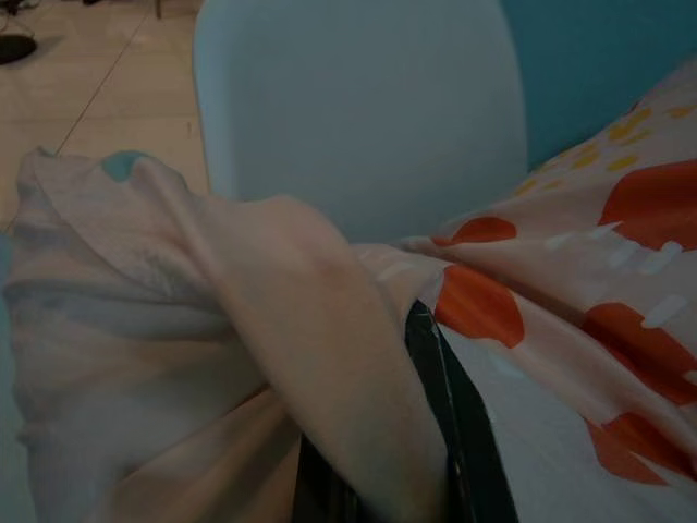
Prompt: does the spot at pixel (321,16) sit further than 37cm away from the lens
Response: no

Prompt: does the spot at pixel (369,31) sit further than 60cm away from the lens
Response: no

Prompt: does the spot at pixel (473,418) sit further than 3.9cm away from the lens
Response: yes

